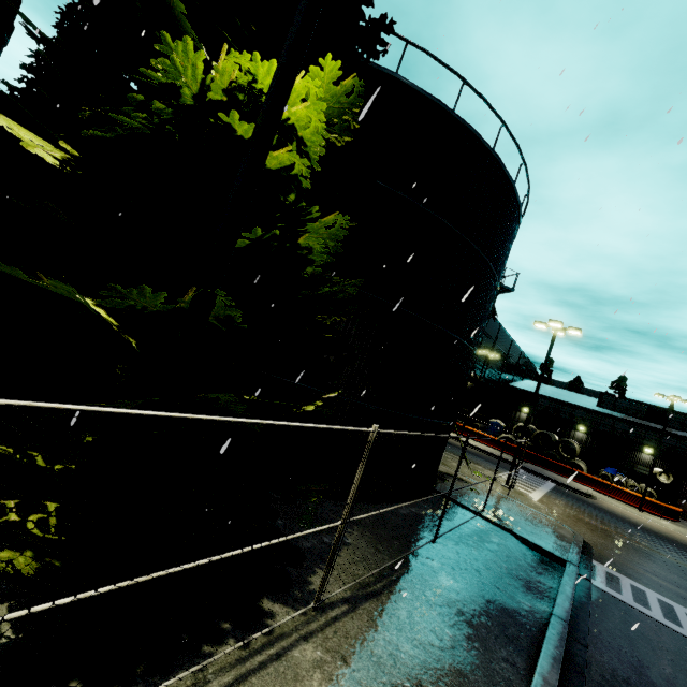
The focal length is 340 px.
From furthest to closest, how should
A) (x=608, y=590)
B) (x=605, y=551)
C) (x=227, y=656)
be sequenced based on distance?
(x=605, y=551), (x=608, y=590), (x=227, y=656)

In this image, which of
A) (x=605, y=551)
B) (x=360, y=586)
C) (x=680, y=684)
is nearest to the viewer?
(x=360, y=586)

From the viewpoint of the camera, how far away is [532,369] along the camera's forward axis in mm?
69938

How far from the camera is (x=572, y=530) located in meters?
15.1

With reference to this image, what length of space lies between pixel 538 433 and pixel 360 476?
3814 cm

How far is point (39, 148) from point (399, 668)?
8.56m

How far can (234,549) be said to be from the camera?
21.1 ft

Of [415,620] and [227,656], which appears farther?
[415,620]

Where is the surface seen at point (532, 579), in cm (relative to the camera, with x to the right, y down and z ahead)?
(563, 700, 1021)

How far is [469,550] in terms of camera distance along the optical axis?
9.91 meters

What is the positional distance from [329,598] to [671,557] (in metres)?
21.6

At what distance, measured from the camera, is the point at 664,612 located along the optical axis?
10594mm

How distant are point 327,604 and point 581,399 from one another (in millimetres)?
50285

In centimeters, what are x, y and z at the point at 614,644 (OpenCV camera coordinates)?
(621, 690, 787)

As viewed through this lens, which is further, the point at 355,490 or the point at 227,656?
the point at 355,490

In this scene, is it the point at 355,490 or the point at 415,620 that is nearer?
the point at 355,490

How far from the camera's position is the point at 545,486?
25672 millimetres

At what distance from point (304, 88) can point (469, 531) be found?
12.6m

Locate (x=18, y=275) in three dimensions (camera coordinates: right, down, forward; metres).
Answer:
(-3.21, -0.67, 3.39)

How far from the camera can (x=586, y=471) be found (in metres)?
33.5

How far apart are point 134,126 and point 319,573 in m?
7.81

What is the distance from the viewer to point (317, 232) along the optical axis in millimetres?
5418

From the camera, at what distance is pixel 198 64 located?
3.84 metres
